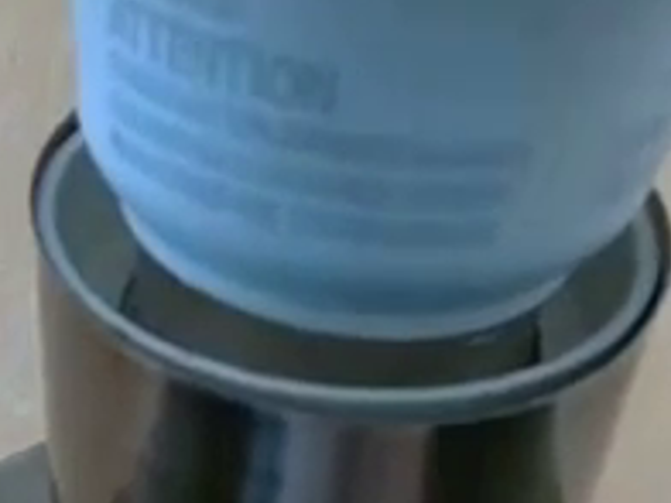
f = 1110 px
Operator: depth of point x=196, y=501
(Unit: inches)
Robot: I'd say 2.5 in.
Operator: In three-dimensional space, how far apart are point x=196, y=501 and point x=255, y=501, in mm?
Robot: Approximately 4 mm.
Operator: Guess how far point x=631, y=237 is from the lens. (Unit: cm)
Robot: Roughly 7.0 cm from the viewpoint.
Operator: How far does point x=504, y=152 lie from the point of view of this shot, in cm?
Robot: I'd estimate 5.6 cm.
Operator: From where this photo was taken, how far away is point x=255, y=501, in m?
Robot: It's roughly 0.063 m from the lens.
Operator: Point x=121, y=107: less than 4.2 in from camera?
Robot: yes
